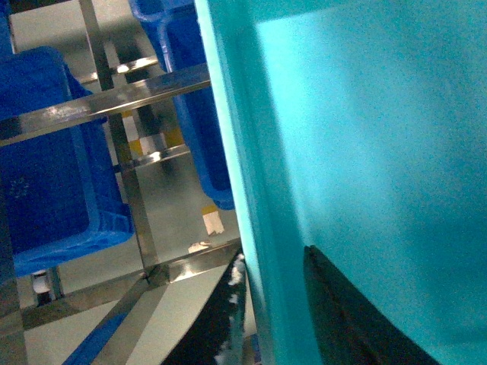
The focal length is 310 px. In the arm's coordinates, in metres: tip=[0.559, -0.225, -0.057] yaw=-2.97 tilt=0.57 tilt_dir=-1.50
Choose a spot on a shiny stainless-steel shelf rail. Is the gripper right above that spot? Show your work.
Shiny stainless-steel shelf rail: pixel (134, 95)
Going straight down, the gripper lands at: (256, 232)
Gap right in the image ≈ -0.099 m
Gap up in the image ≈ 0.117 m
Image right, in the arm's axes = (cos(yaw), sin(yaw)) = (cos(-2.97), sin(-2.97)) = (-0.985, -0.171)
Image up, in the arm's axes = (-sin(yaw), cos(yaw)) = (0.171, -0.985)
Move = gap right × image right + gap up × image up = -0.099 × (-0.985, -0.171) + 0.117 × (0.171, -0.985) = (0.118, -0.098) m
Goal = tip + move = (0.559, -0.225) + (0.118, -0.098) = (0.677, -0.323) m
Distance to move = √(0.118² + (-0.098)²) = 0.153 m
Lined up (within 0.02 m)? 0.153 ≥ 0.02, so no
